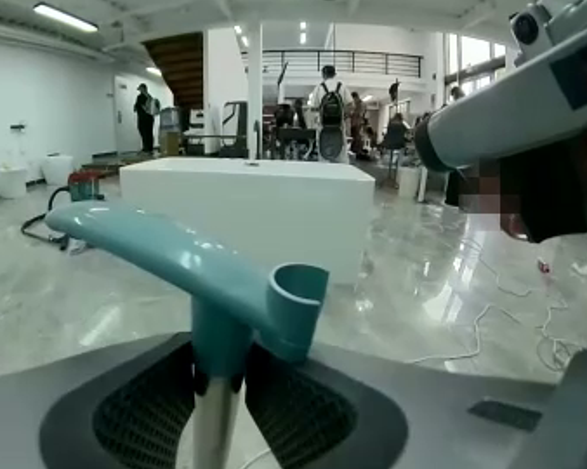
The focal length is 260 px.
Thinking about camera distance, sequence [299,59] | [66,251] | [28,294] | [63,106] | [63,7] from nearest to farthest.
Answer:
[28,294] → [66,251] → [63,7] → [63,106] → [299,59]

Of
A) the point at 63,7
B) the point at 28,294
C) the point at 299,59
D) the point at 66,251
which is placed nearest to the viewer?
the point at 28,294

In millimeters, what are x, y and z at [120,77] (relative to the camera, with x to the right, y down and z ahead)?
(-3986, -3818, 4699)

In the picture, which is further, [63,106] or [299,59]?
[299,59]

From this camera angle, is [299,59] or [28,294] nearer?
[28,294]

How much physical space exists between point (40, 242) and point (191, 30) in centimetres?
425.9

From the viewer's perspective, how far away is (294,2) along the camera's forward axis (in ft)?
11.022

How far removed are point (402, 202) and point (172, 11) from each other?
4.679 m

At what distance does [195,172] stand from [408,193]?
336.6 cm

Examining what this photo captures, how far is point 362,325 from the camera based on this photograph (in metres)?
1.231

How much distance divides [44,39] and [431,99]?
1075.6 centimetres

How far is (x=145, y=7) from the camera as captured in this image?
2.724 metres

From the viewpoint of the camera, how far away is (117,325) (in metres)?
0.951

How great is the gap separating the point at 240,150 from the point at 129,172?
351.0cm

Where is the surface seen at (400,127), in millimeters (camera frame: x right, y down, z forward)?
(1679, -1565, 3856)

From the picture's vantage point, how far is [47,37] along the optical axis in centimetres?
234.9

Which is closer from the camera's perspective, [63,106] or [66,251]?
[66,251]

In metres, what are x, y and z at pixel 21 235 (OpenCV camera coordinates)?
(-2.251, 0.075, 1.470)

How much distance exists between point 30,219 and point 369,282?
290.1 cm

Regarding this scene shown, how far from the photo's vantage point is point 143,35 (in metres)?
3.453

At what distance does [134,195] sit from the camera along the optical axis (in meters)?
1.384

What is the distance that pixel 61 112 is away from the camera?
11.052ft

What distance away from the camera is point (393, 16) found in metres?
3.487
